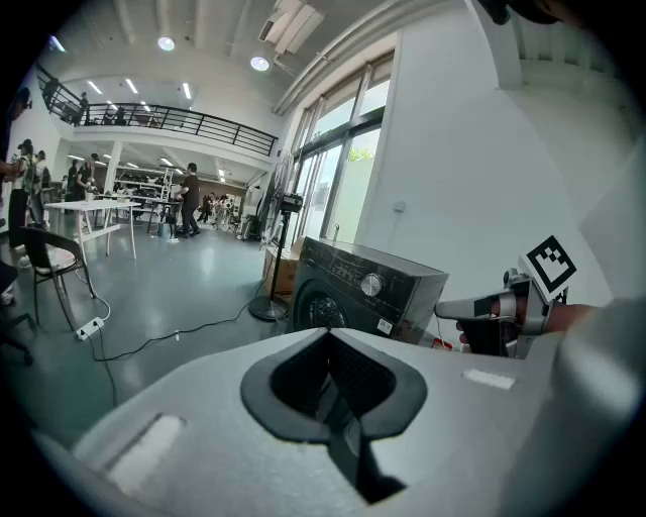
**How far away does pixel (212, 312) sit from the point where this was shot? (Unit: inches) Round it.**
Approximately 43 inches.

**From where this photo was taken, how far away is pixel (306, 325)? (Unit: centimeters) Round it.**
78 centimeters or so.

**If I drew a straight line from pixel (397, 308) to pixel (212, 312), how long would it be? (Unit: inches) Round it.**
Close to 56 inches.

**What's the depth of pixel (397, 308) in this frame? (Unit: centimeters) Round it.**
Somewhere near 36 centimeters.

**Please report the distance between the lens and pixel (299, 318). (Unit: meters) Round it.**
I'd say 0.78 meters.

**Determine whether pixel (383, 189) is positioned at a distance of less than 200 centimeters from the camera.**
yes

